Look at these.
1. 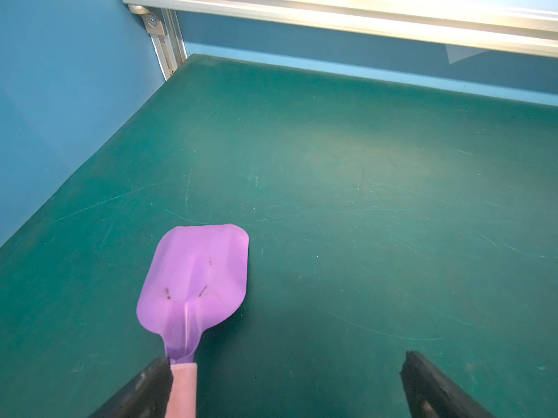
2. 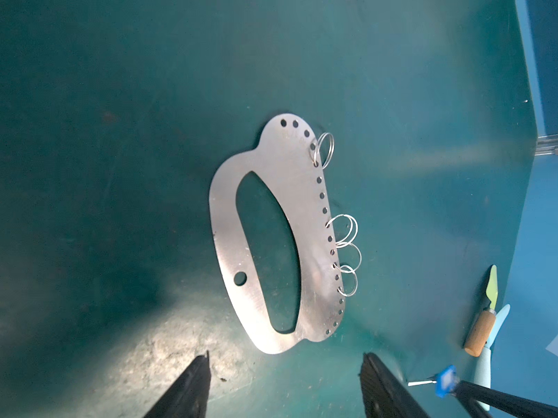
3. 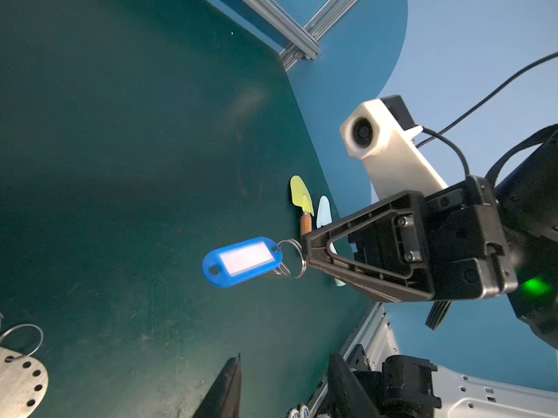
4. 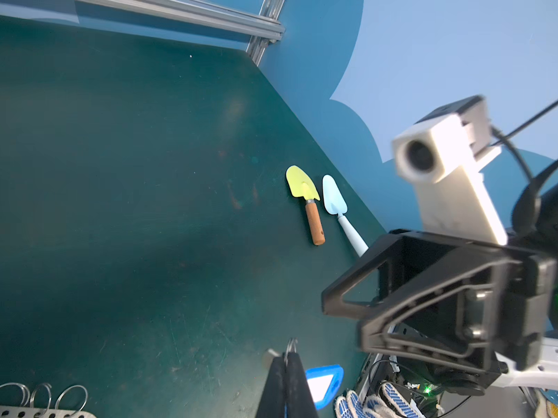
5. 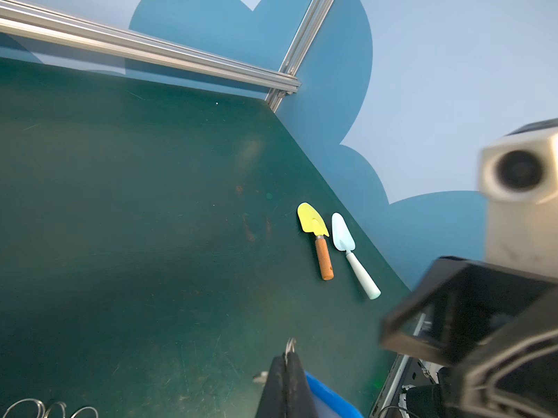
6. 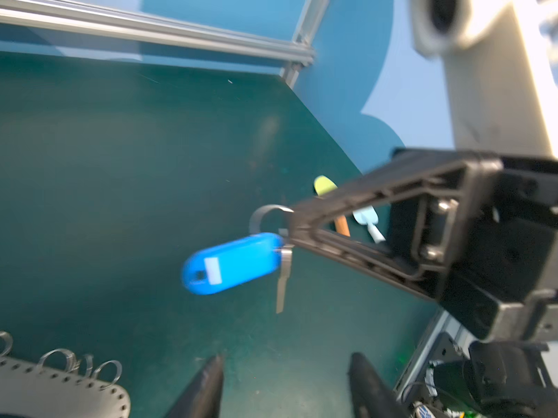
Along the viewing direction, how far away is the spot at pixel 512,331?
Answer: 3.5 in
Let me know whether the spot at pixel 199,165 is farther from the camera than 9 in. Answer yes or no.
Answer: Yes
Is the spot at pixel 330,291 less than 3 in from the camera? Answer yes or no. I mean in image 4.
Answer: No
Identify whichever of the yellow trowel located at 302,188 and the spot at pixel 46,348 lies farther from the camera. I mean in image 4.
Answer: The yellow trowel located at 302,188
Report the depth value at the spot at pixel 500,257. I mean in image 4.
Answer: 5.0 in
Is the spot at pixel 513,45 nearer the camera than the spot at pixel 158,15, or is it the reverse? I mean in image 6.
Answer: The spot at pixel 513,45
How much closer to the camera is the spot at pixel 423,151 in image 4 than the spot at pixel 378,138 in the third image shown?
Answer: 1.1 in
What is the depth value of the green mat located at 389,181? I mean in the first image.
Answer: 9.3 in
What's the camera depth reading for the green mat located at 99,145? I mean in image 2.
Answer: 3.8 in
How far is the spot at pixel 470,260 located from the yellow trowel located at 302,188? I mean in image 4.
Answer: 14.7 in
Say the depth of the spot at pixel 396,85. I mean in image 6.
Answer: 22.1 in
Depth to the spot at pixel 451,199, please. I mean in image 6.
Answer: 3.9 in
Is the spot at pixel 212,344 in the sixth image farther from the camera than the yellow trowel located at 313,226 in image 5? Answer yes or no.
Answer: No
